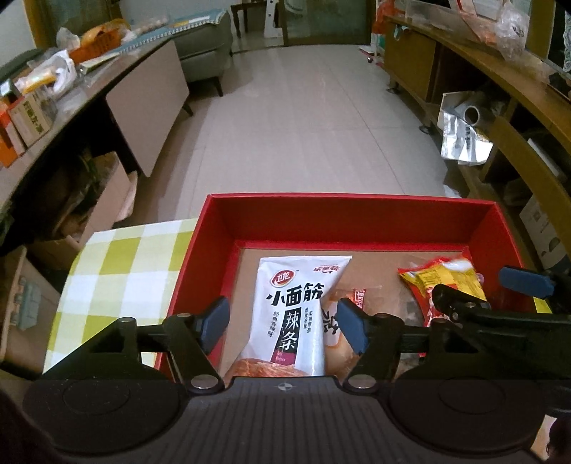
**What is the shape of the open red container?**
The open red container is rectangular.

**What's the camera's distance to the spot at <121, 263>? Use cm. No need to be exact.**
28cm

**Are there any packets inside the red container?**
Yes, there are packets inside the red container.

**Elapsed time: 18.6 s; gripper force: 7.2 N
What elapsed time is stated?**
18.6 s

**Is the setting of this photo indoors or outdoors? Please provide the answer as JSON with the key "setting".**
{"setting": "indoors"}

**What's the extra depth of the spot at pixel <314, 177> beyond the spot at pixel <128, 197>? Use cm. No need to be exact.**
18cm

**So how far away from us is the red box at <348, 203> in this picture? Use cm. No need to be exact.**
22cm

